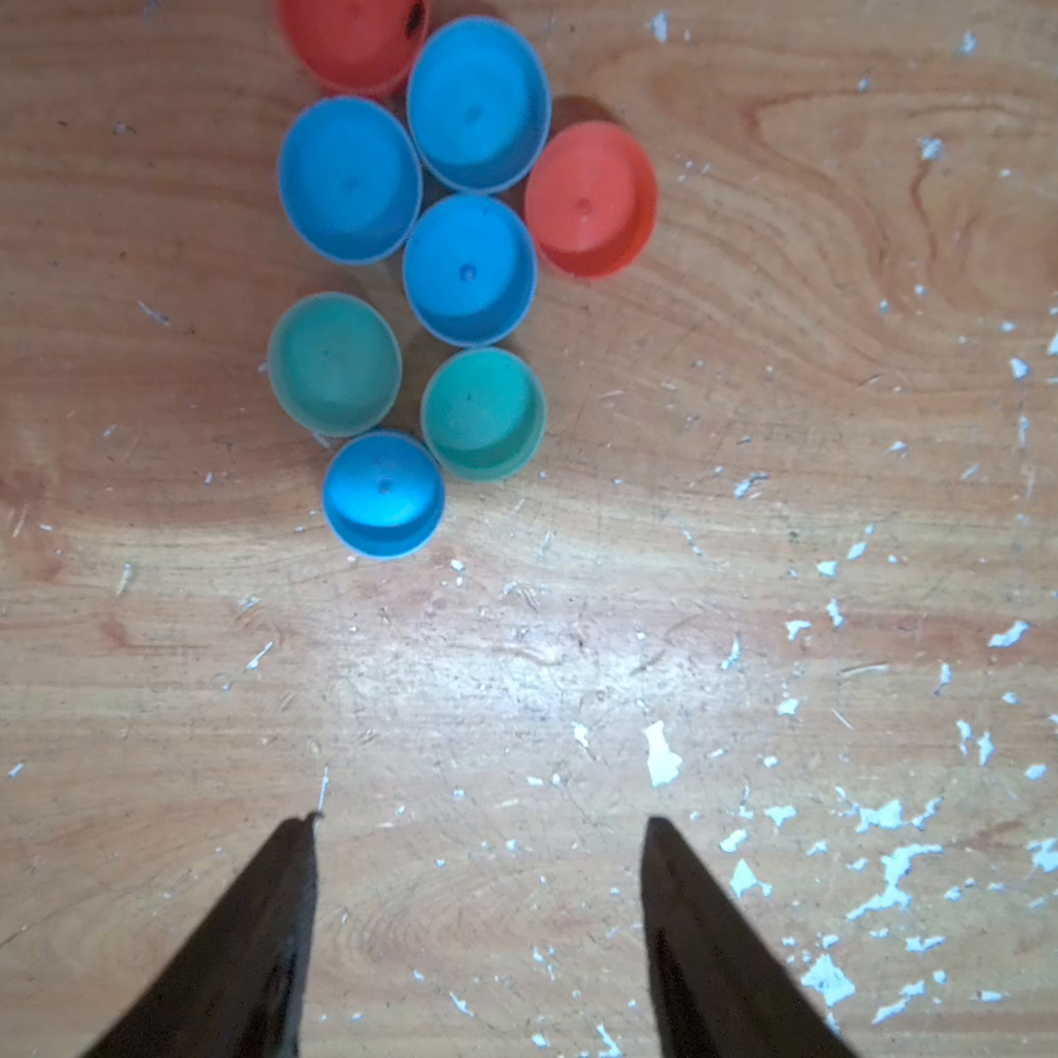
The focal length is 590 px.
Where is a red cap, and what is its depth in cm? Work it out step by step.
Pixel: (594, 178)
Edge pixels: (526, 191), (656, 206)
Size in pixels = √((656 − 526)² + (206 − 191)²) = 131 px
Actual size ≈ 2.6 cm
Depth = focal length × actual size ÷ size in pixels = 590 × 2.6 ÷ 131 = 11.7 cm
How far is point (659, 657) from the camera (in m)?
0.156
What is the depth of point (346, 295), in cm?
11.7
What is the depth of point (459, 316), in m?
0.125
